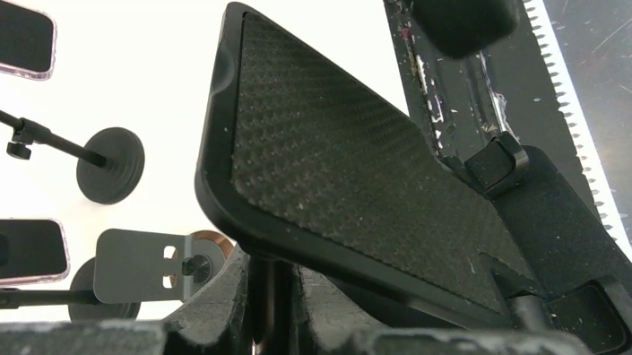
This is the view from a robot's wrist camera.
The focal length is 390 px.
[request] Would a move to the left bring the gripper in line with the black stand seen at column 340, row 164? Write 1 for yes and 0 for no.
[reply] 0
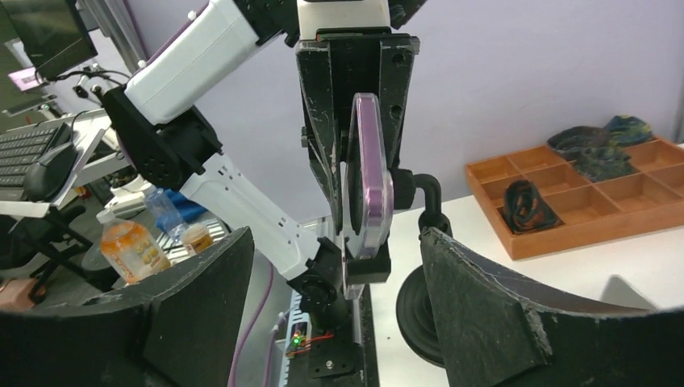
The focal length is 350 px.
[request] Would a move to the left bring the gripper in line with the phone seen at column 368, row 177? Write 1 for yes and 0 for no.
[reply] 0
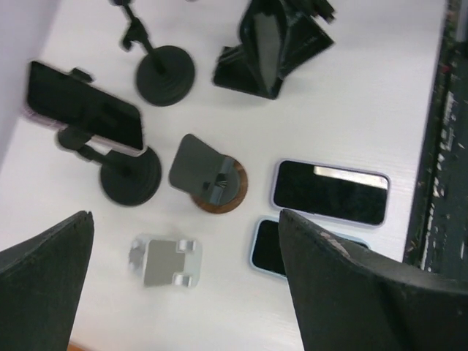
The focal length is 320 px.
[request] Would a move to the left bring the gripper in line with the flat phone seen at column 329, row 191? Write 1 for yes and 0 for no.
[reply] 0
